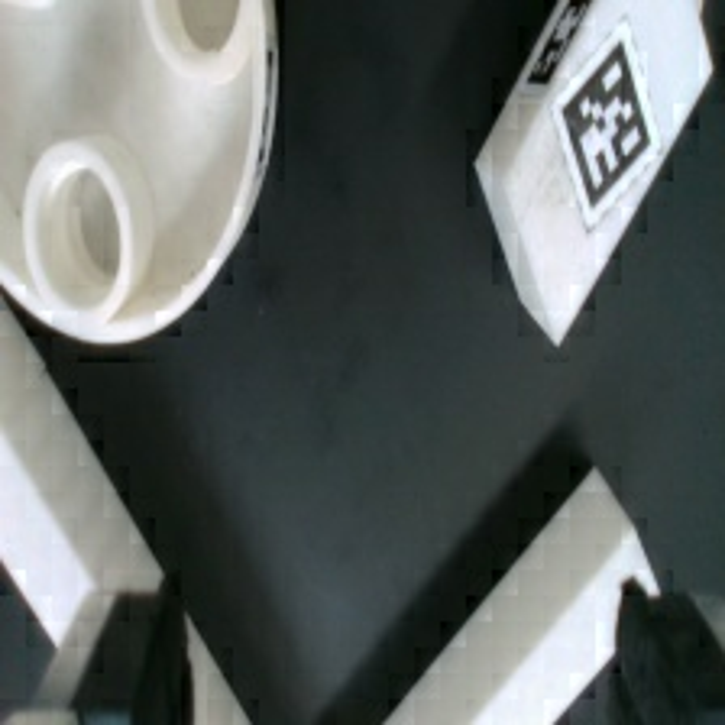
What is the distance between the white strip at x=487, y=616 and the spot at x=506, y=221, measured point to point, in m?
0.093 m
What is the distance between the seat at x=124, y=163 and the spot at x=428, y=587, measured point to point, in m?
0.144 m
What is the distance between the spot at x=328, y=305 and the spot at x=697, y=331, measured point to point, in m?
0.143 m
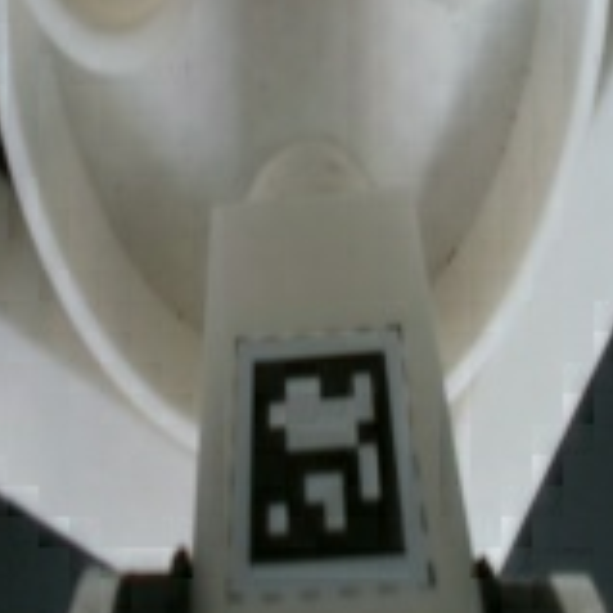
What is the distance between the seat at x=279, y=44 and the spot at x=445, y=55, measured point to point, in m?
0.035 m
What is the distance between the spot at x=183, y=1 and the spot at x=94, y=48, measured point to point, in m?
0.015 m
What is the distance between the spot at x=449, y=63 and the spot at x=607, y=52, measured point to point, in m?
0.030 m
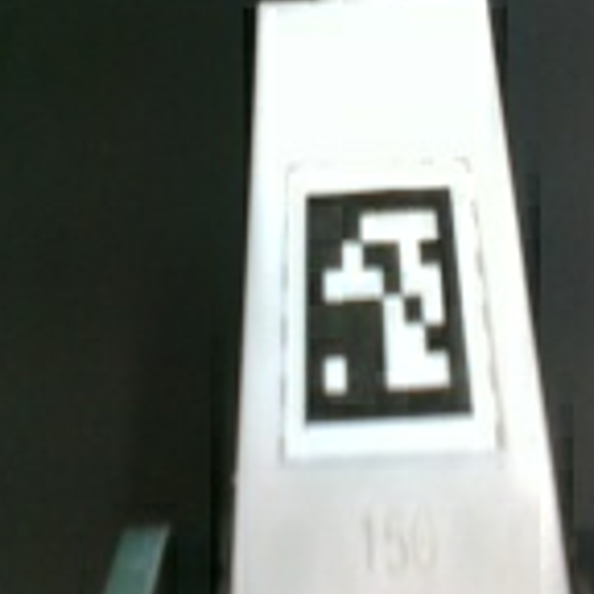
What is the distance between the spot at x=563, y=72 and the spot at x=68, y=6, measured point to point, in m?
0.115 m
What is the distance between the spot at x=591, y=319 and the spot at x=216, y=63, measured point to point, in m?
0.085 m
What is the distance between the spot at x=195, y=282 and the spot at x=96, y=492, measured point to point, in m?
0.028 m
